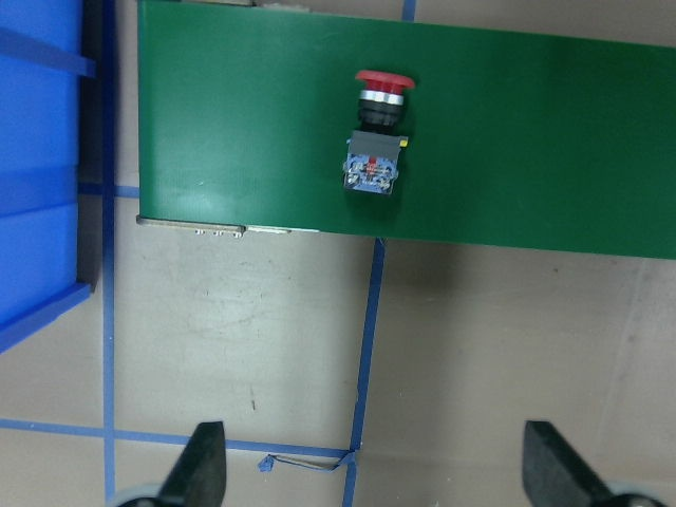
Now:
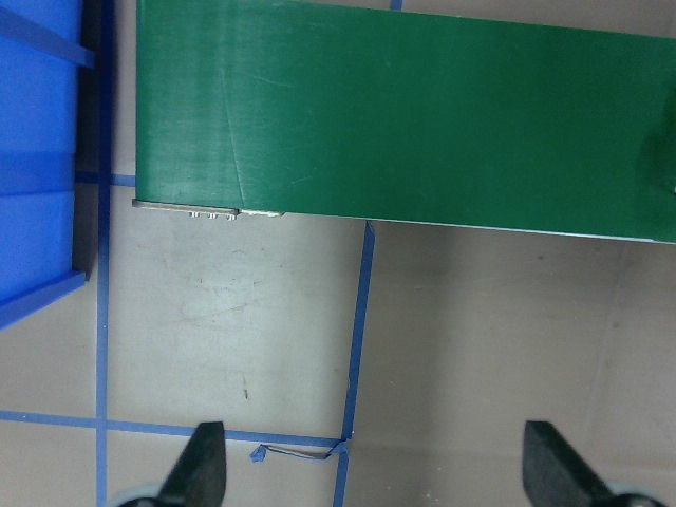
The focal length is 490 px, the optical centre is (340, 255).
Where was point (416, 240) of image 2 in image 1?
[427, 252]
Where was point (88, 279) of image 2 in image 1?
[93, 291]
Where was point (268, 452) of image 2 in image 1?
[276, 462]
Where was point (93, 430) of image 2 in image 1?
[100, 439]
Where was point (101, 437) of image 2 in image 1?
[109, 447]
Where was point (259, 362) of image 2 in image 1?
[266, 374]
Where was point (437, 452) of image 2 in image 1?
[446, 464]
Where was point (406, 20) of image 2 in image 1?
[418, 30]
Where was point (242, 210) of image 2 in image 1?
[248, 227]
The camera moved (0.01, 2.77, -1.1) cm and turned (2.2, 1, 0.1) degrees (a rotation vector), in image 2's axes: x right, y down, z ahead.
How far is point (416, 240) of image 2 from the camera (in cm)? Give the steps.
Same point in image 1: (427, 252)
Lens distortion: small
With the camera's turn undone = (427, 252) rotated by (-2.2, -1, -0.1) degrees = (418, 271)
Shift in y = 271 - 240 = 31 px
Pixels from centre = 271 - 255 = 16 px
Depth = (focal length · move down - pixels from centre · move ahead) / shift = (490 · 2.77 - 16 · (-1.1)) / 31 = (1357.3 - (-17.6)) / 31 = 1374.9 / 31 = 44.4 cm
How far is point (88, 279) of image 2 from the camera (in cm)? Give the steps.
Same point in image 1: (93, 291)
Lens distortion: small
With the camera's turn undone = (93, 291) rotated by (-2.2, -1, -0.1) degrees = (81, 311)
Shift in y = 311 - 279 = 32 px
Pixels from centre = 311 - 255 = 56 px
Depth = (focal length · move down - pixels from centre · move ahead) / shift = (490 · 2.77 - 56 · (-1.1)) / 32 = (1357.3 - (-61.6)) / 32 = 1418.9 / 32 = 44.3 cm
